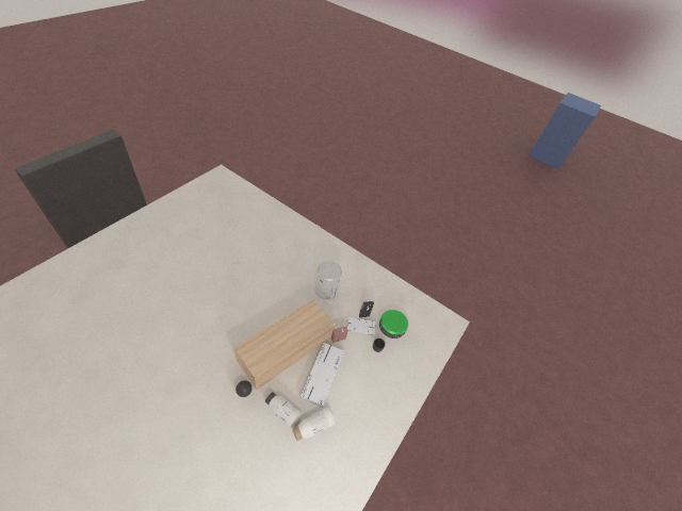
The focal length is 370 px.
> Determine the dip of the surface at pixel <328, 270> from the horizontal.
About 0°.
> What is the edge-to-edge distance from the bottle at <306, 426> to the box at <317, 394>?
About 1cm.
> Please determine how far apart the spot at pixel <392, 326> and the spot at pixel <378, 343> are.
About 6cm.
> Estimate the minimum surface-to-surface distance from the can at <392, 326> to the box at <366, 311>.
About 3cm.
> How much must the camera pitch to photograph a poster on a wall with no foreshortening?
About 49°.
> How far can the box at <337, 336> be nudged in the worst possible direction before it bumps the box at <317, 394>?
About 2cm.
